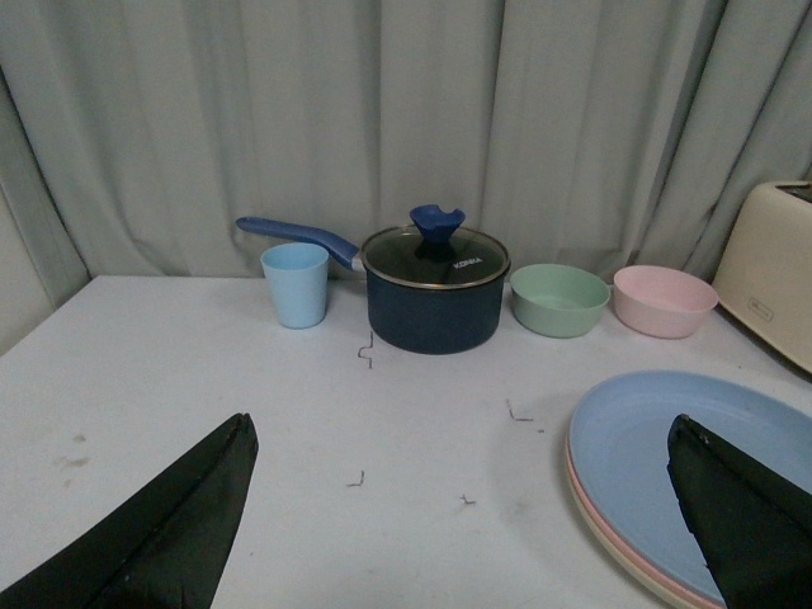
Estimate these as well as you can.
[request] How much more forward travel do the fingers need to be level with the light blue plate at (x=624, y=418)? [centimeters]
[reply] 27.0 centimetres
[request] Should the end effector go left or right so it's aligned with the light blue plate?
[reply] right
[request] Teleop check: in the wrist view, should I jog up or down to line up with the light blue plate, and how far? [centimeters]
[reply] 24.3 centimetres down
